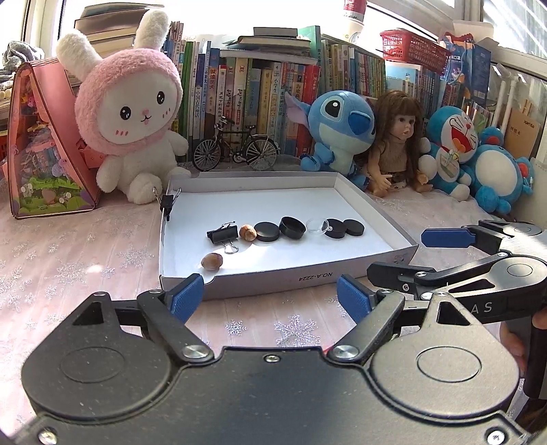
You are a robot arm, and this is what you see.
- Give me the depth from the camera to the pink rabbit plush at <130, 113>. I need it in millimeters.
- Somewhere near 272 millimeters.
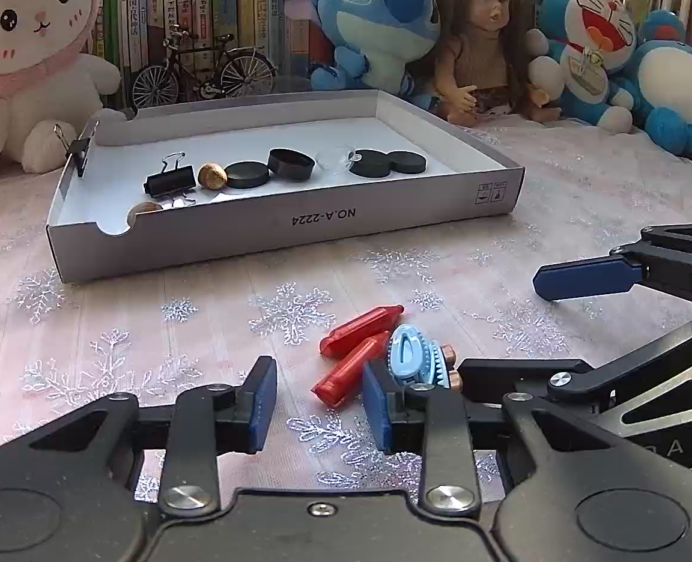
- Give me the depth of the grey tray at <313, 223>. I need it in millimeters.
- Somewhere near 246 millimeters.
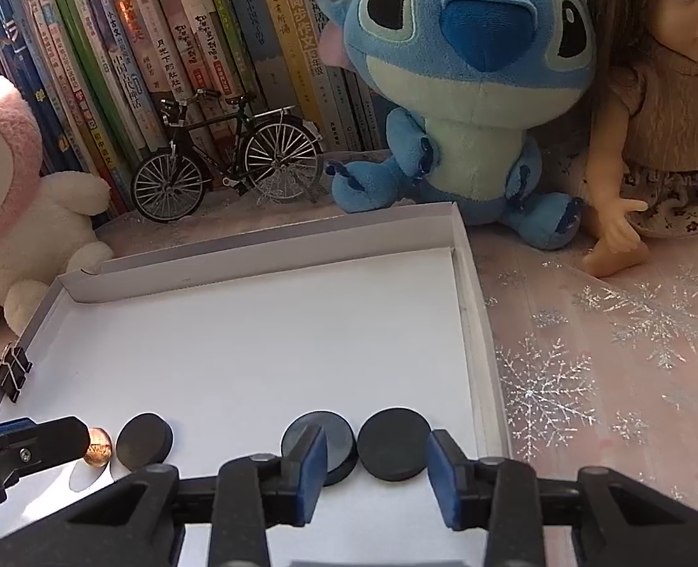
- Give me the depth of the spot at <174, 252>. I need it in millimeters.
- Somewhere near 309 millimeters.
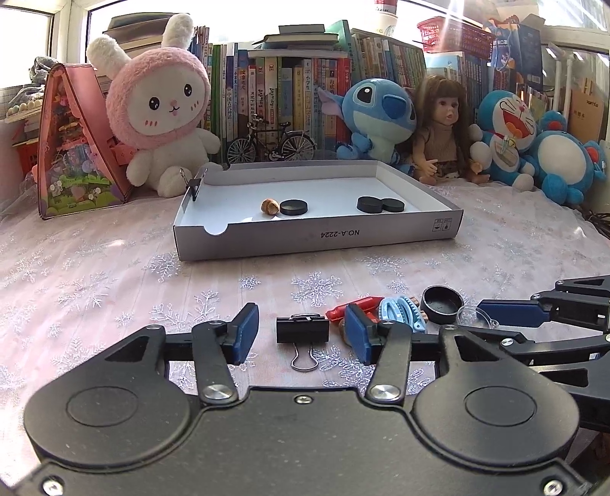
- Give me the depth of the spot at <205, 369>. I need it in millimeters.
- Somewhere near 68 millimeters.
